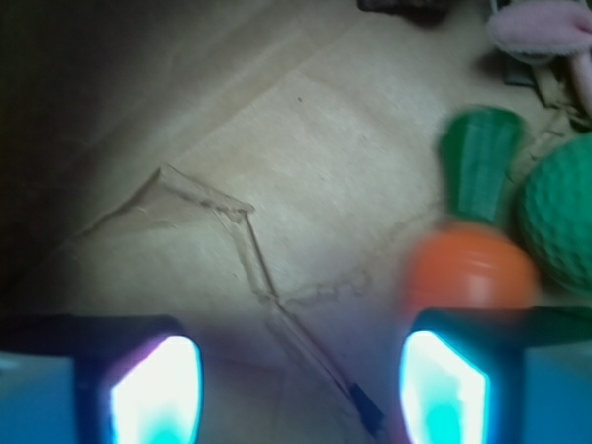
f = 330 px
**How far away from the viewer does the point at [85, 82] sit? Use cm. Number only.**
9.5

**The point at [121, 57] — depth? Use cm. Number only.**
9.7

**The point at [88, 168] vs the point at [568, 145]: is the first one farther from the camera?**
yes

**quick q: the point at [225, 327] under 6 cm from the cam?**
no

